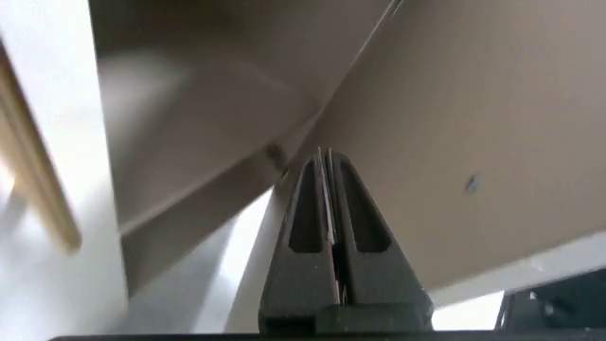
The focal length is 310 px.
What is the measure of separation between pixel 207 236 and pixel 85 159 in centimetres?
48.5

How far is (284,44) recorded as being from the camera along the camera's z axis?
0.523 m

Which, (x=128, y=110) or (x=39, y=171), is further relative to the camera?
(x=128, y=110)

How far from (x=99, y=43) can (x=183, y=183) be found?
9.52 inches

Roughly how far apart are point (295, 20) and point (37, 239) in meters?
0.441

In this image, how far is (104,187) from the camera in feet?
0.634

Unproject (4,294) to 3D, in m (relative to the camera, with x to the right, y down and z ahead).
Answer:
(-0.192, 0.078, 0.196)

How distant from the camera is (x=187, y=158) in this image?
0.379m

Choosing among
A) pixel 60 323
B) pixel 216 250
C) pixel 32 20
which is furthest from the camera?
pixel 216 250

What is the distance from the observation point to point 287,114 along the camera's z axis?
0.500 meters

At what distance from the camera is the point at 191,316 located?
2.091ft

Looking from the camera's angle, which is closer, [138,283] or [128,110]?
[128,110]

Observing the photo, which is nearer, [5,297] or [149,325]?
[5,297]

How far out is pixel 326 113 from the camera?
52.8 centimetres

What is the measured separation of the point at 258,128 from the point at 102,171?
28.7 centimetres

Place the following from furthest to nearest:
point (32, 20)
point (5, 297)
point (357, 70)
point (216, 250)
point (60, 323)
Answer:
1. point (216, 250)
2. point (357, 70)
3. point (60, 323)
4. point (5, 297)
5. point (32, 20)

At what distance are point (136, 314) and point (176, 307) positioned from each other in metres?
0.073

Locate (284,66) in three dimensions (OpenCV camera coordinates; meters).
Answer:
(-0.033, -0.188, 0.545)

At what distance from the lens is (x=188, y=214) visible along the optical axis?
0.622m

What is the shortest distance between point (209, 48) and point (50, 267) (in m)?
0.399

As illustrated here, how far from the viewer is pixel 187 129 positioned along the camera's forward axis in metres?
0.402

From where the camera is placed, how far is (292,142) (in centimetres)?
62.0

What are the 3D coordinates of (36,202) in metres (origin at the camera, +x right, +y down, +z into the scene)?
(-0.117, 0.013, 0.133)
